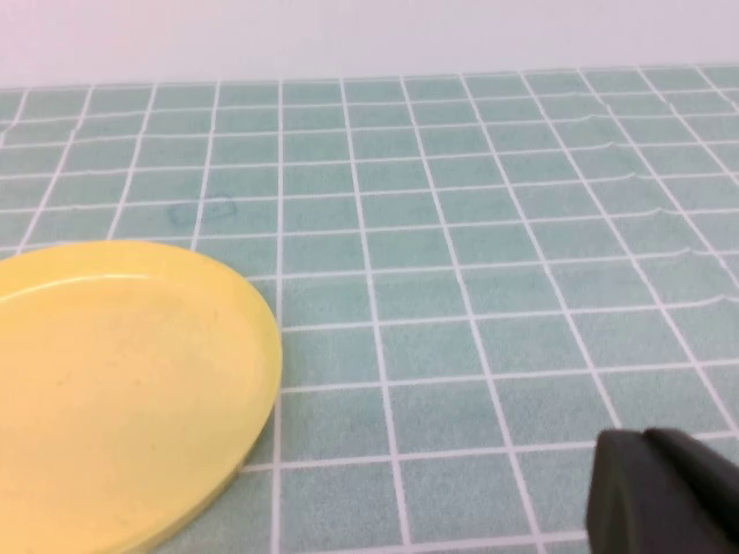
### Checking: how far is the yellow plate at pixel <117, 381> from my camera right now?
Estimated at 0.317 m.

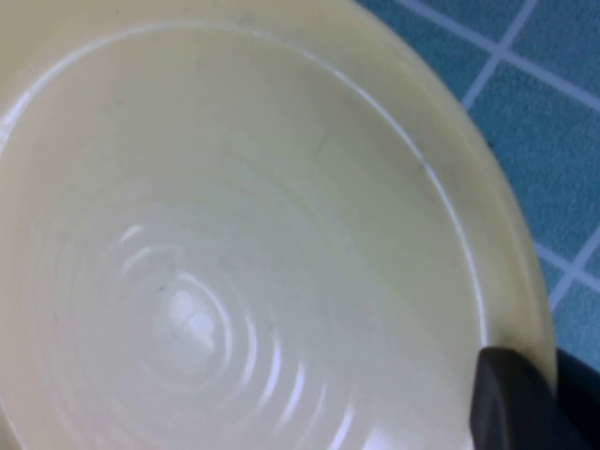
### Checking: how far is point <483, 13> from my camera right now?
Estimated at 0.163 m.

